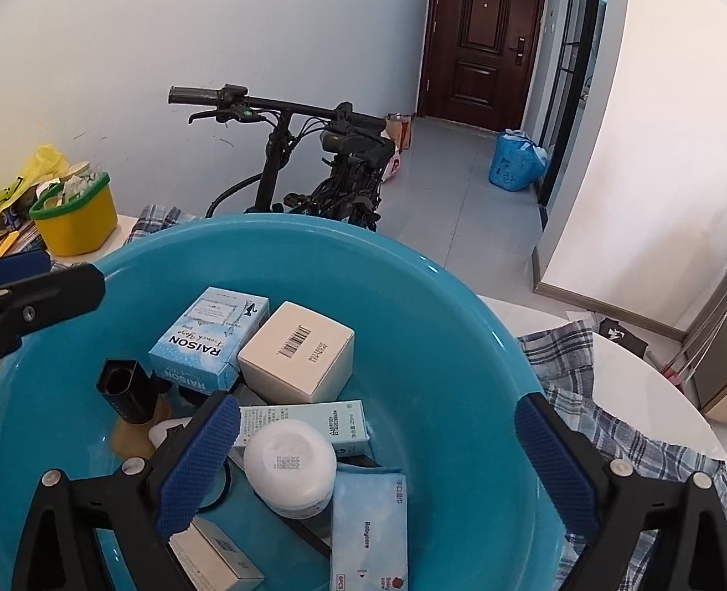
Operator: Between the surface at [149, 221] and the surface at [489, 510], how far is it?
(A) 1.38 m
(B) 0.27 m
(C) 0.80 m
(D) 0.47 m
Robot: (D)
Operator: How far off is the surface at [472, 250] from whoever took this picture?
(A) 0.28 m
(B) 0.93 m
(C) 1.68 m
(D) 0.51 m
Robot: (C)
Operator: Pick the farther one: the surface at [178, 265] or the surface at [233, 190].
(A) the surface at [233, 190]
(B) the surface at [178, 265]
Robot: (A)
